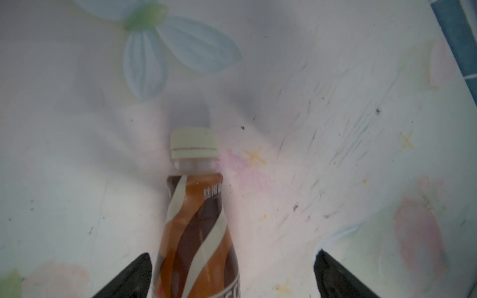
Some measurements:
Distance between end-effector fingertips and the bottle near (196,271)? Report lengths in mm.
24 mm
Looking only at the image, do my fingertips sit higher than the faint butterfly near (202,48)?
no
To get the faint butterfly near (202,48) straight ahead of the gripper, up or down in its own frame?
up
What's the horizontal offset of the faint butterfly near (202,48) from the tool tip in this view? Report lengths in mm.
left 23 mm
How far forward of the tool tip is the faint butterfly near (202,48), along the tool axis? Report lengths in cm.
8.5 cm
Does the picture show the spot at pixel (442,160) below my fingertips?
no
